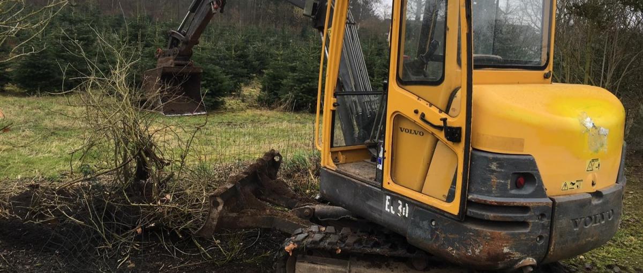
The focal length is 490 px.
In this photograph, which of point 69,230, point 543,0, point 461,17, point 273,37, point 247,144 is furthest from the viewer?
point 273,37

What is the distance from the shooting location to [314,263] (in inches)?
141

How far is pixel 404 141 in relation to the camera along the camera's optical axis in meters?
3.11

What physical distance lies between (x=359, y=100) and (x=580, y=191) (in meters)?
1.77

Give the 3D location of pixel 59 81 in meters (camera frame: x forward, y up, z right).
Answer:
(14.24, 1.59, -7.55)

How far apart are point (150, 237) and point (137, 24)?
14.5m

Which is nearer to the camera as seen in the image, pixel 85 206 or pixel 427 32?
pixel 427 32

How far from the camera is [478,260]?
108 inches

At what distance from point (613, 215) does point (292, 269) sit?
85.4 inches

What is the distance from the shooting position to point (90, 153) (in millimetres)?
5125

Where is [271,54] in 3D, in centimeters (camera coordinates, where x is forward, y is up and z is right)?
(1911, 315, -194)

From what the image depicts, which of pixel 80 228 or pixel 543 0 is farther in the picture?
pixel 80 228

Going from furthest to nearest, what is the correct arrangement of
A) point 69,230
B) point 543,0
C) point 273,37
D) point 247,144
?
point 273,37, point 247,144, point 69,230, point 543,0

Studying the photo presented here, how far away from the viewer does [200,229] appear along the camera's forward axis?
393 centimetres

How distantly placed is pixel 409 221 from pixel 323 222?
1169mm

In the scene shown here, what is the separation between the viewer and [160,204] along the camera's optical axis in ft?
14.9

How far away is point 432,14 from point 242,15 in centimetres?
2857

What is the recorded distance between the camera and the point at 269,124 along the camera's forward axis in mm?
11609

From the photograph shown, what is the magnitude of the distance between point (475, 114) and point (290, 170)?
430cm

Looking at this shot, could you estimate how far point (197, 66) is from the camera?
13.2 m

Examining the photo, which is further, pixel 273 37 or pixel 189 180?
pixel 273 37

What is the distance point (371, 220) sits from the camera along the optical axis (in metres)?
3.41

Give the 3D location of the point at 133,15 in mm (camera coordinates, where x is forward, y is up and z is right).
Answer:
(19859, 4847, -7571)
